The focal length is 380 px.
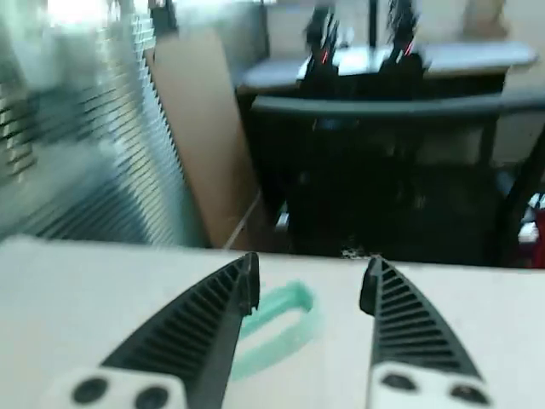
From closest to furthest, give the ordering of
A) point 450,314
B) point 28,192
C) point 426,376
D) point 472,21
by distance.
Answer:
point 426,376 → point 450,314 → point 28,192 → point 472,21

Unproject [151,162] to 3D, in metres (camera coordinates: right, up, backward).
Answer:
(-0.364, 0.119, -1.081)

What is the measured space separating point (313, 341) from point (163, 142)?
870 millimetres

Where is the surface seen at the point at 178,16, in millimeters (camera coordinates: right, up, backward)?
(-303, 558, -1144)

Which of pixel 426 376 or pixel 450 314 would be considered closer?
pixel 426 376

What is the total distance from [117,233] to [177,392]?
98.0cm

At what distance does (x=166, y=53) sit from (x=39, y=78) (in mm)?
377

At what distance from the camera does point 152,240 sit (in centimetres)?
109.4

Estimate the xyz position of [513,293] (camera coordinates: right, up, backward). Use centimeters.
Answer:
(26.0, -9.9, -43.0)

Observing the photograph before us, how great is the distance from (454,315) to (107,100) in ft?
2.863

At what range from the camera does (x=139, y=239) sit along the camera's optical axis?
1043 mm

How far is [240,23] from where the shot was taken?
1.506 metres

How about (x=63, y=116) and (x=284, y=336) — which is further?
(x=63, y=116)

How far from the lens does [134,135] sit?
1018 mm

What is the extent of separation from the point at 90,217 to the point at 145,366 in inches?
35.69

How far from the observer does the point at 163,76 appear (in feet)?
3.446

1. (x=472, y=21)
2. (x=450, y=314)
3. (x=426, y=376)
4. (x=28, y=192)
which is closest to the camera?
(x=426, y=376)

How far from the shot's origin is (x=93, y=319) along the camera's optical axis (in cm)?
48.7

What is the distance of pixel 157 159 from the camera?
1.105 meters

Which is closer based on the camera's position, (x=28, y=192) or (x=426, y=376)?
(x=426, y=376)

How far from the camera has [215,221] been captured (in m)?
1.319

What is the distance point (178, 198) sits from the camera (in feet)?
3.956

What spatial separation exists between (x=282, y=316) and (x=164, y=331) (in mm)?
375
